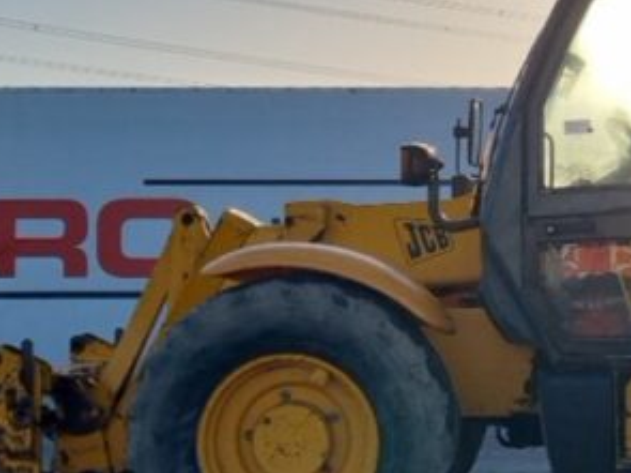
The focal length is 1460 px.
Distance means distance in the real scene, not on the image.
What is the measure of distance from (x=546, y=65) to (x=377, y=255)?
1.01m

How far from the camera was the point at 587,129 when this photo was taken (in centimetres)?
512

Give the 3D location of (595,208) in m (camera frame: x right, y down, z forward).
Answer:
(0.99, -0.10, 5.08)

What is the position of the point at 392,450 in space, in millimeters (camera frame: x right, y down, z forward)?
(267, 741, 5039)

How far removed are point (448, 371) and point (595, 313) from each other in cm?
57

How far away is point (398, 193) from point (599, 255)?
22.0 ft

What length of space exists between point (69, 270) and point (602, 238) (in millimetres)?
7526

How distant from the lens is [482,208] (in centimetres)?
526

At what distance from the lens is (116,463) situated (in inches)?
221

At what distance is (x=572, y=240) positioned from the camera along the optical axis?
16.8 ft

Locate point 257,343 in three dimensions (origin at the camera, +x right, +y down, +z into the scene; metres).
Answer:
(-0.20, 0.38, 5.19)

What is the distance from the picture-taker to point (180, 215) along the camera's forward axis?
585cm

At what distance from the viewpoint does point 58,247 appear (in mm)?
12067

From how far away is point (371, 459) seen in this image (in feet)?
16.8

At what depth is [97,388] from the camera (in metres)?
5.65

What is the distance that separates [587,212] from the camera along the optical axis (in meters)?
5.08

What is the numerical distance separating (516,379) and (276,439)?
0.92 m

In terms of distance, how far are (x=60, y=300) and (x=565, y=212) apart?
24.5 feet
